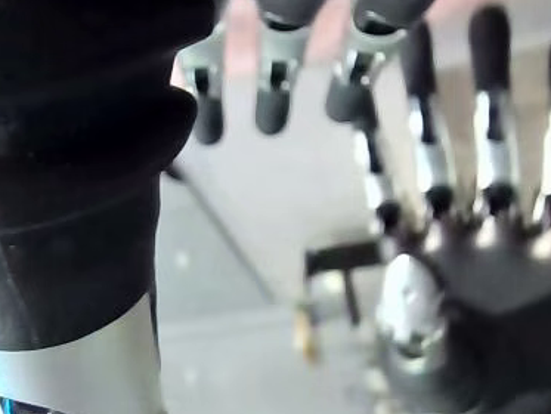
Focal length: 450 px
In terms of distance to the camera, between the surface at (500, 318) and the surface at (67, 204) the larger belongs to the surface at (500, 318).
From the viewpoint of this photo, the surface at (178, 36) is 5.8 centimetres away.
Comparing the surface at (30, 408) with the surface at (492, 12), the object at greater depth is the surface at (492, 12).
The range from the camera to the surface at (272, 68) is 16.3 centimetres.
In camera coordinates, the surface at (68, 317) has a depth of 7.8 centimetres.
